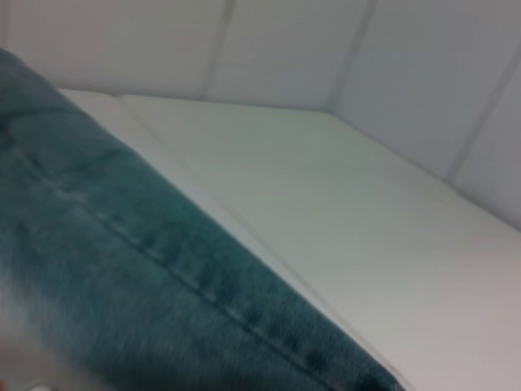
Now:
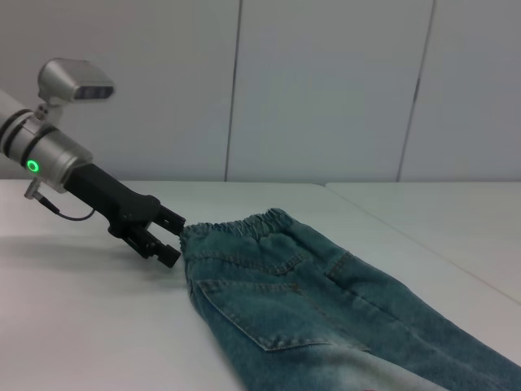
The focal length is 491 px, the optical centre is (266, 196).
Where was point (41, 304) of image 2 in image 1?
out of view
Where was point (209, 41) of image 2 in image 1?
out of view
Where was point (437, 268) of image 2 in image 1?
[208, 206]
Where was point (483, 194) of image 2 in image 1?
[283, 124]
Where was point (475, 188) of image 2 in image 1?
[279, 118]
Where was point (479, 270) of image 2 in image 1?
[248, 209]
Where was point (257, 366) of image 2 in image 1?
out of view
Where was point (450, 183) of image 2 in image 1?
[257, 110]
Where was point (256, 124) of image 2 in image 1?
[39, 20]
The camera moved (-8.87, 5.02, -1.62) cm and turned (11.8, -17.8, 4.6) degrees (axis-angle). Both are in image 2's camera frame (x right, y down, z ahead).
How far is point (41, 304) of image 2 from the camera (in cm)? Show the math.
In image 1: out of view, so can't triangulate
Depth by eye ≈ 45.4 cm
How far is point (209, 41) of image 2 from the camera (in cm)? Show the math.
In image 1: out of view, so can't triangulate
Depth by eye ≈ 81.0 cm
